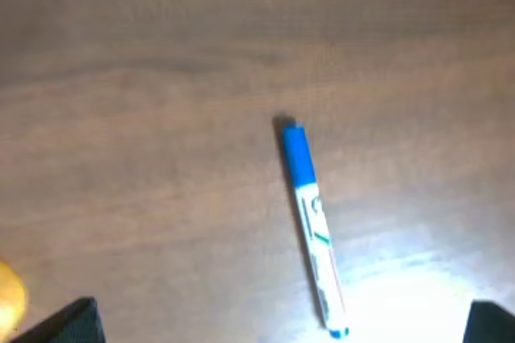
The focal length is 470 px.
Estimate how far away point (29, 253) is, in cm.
26.8
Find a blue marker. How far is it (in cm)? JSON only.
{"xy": [314, 227], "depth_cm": 29.4}
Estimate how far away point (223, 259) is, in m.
0.293
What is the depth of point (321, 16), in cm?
31.2
